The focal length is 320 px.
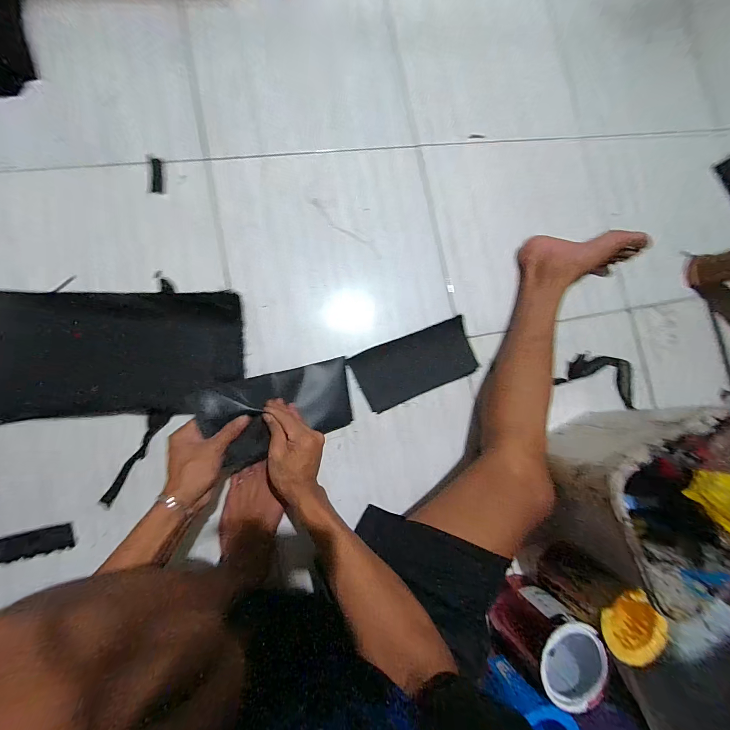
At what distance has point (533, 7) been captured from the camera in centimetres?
68.1

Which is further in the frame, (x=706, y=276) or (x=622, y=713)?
(x=706, y=276)

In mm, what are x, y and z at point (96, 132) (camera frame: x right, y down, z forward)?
(-454, -393, 543)

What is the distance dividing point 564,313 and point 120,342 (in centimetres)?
82.2

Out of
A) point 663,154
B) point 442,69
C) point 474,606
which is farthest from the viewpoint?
point 663,154

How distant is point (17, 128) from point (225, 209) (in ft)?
1.122

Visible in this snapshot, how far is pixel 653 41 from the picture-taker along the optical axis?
705 mm

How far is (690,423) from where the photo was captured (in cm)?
40.1

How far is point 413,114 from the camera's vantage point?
2.078ft

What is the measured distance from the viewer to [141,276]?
1.713 feet

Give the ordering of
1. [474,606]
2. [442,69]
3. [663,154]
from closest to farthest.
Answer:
[474,606], [442,69], [663,154]

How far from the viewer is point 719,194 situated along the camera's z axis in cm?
73.5

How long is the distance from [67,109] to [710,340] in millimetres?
1332

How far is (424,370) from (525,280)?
25.9cm

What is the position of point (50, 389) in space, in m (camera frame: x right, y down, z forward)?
(-0.473, 0.036, 0.483)

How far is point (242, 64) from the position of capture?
57.8 cm

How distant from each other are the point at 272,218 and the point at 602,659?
0.843 metres

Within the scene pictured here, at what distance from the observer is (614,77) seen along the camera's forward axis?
69.2cm

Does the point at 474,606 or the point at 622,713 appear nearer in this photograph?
the point at 474,606

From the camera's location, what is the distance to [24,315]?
0.455 m

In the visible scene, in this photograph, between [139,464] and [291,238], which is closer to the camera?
[139,464]

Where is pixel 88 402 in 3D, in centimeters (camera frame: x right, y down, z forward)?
(-43.0, 5.8, 49.9)

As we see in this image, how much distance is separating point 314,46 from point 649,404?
96.2 centimetres
